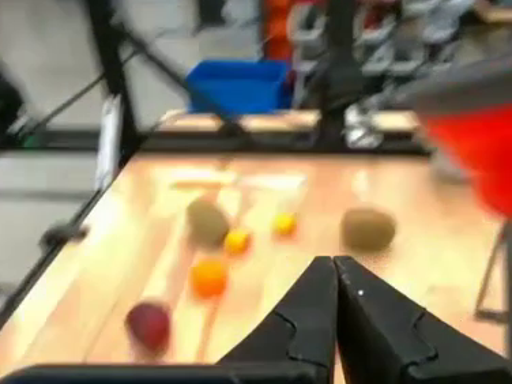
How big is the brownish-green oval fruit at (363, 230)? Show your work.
Physical size ~ 6.7 cm
Edge pixels: (341, 230), (395, 230)
Size in the image = 395 - 341 = 54 px
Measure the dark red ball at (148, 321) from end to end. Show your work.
Physical size ~ 4.5 cm
Edge pixels: (148, 302), (148, 350)
Size in the image = 350 - 302 = 48 px
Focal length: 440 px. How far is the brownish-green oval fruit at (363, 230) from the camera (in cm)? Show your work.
Depth = focal length * physical size / size in the image = 440 * 6.7 / 54 = 54.6 cm
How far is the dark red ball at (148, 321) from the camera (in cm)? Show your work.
Depth = focal length * physical size / size in the image = 440 * 4.5 / 48 = 41.2 cm
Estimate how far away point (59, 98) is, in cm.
313.8
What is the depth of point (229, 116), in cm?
76.0
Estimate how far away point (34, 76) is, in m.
3.546
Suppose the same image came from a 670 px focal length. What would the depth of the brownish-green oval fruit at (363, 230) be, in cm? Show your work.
Depth = focal length * physical size / size in the image = 670 * 6.7 / 54 = 83.1 cm
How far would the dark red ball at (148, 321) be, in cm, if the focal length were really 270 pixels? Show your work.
Depth = focal length * physical size / size in the image = 270 * 4.5 / 48 = 25.3 cm
